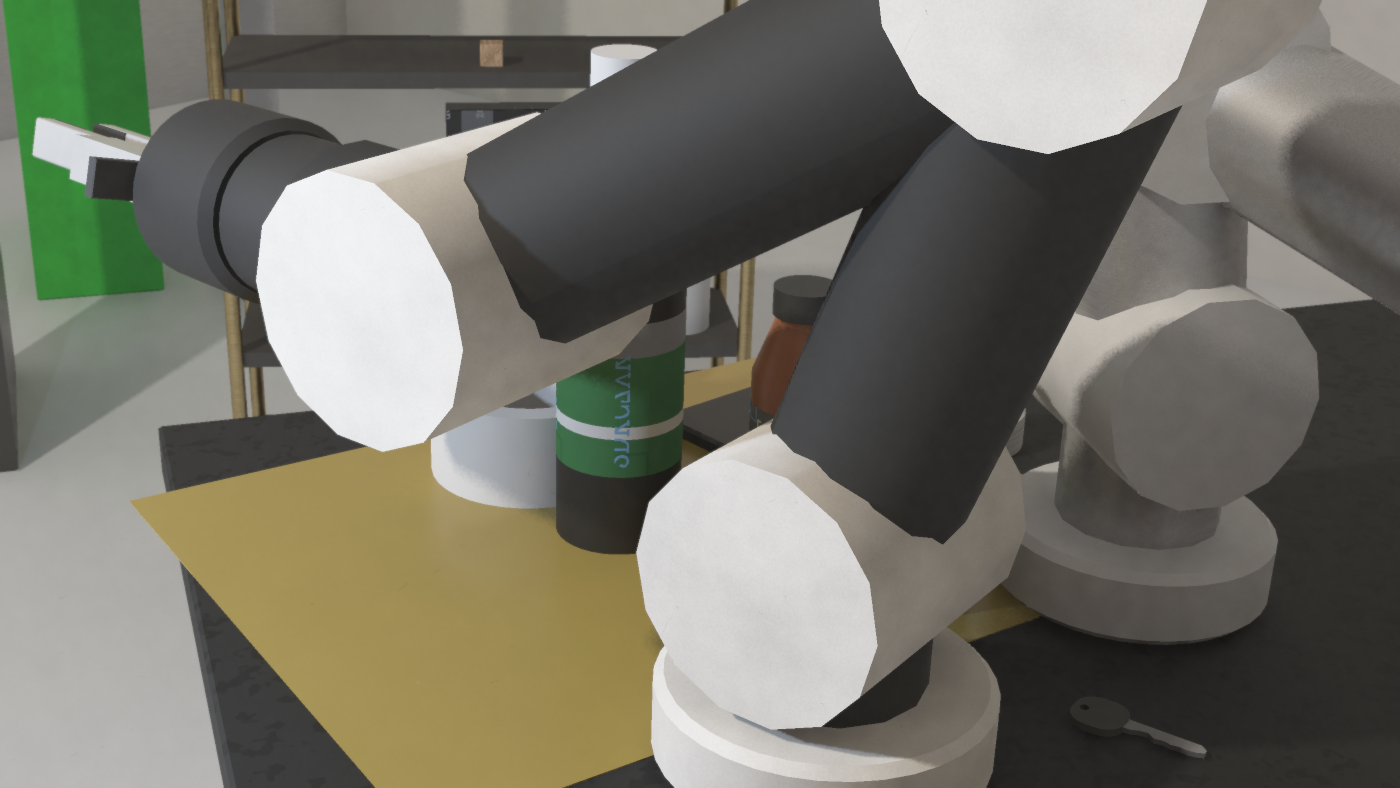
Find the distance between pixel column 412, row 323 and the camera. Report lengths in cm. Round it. ~62 centimetres
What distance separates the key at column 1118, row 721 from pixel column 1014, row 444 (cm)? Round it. ~26 centimetres
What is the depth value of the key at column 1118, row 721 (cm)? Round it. ~73 centimetres
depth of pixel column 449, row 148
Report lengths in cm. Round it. ~65 centimetres
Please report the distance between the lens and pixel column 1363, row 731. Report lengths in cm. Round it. ~73 centimetres
